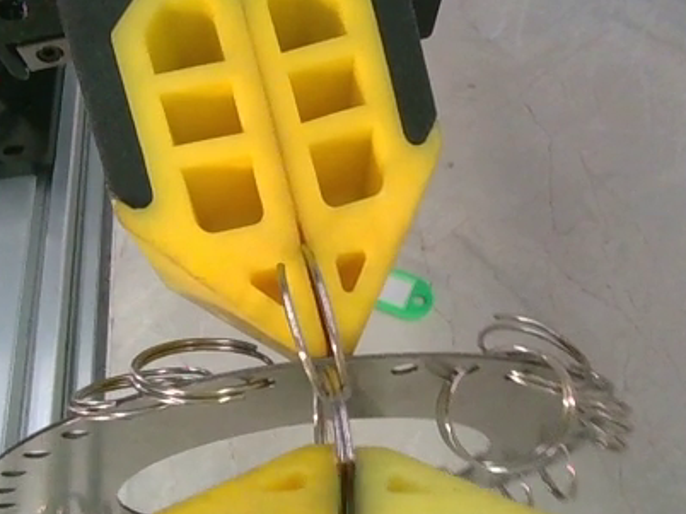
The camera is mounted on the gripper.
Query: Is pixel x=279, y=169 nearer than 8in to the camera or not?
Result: Yep.
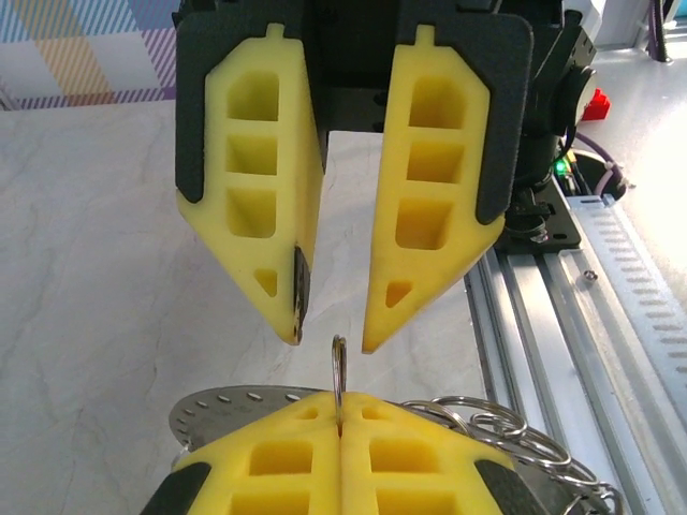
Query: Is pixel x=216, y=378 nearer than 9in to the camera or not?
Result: Nope.
